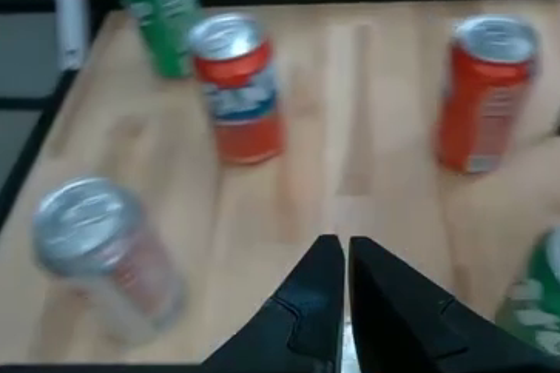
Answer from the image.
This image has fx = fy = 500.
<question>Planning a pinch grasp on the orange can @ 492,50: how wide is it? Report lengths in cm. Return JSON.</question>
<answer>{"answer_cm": 5.4}</answer>
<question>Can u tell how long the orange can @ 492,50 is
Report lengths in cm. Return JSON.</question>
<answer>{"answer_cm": 12.5}</answer>
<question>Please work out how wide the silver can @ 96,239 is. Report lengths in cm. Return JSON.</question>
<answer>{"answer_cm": 5.2}</answer>
